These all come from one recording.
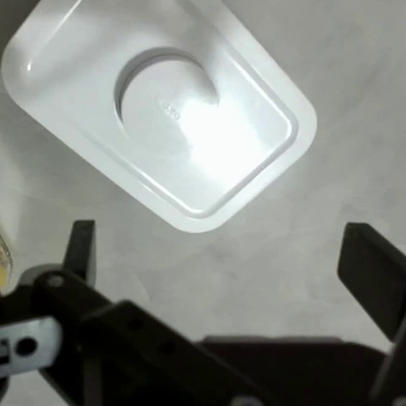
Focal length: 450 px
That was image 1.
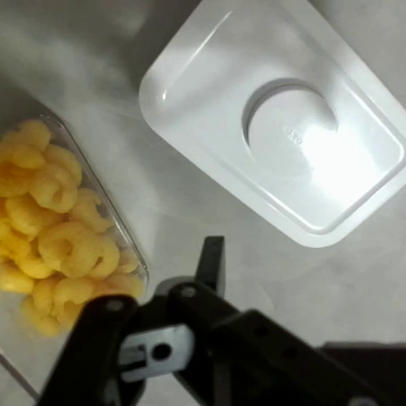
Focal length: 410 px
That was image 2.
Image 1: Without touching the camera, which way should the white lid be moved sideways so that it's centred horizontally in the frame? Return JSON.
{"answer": "right"}

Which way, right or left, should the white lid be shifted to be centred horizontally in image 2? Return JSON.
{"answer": "left"}

